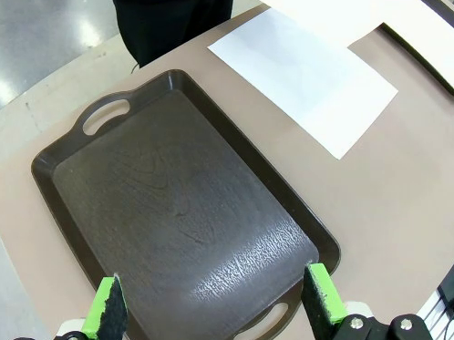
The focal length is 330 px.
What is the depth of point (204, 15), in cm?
77.5
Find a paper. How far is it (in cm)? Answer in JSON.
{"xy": [319, 83], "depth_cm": 52.9}
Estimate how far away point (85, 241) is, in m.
0.444
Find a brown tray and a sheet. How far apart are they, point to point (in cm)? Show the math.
Brown tray: pixel (165, 200), depth ≈ 46.0 cm
Sheet: pixel (418, 25), depth ≈ 58.0 cm
Gap across the image ≈ 68.3 cm
Depth gap = 58.0 - 46.0 = 12.0 cm
Distance = sqrt(gap across the image^2 + depth gap^2) = sqrt(68.3^2 + 12.0^2) = 69.3 cm
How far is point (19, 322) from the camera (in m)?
1.236
